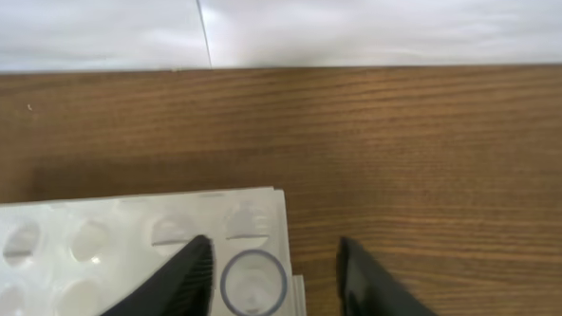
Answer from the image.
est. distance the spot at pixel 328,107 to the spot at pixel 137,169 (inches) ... 6.2
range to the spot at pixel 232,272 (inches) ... 4.6
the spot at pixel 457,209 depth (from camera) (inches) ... 8.9
